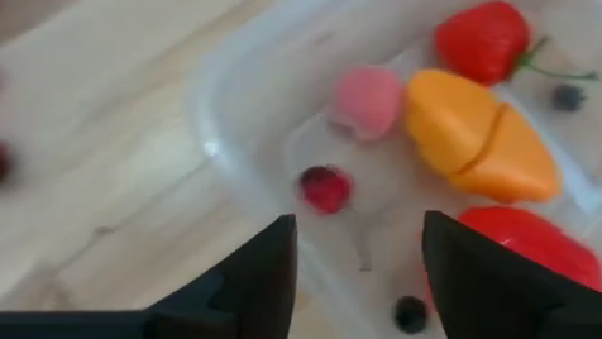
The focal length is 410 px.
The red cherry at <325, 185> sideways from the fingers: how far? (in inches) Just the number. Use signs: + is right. -0.3
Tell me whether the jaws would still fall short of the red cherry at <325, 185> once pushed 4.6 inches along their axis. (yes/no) no
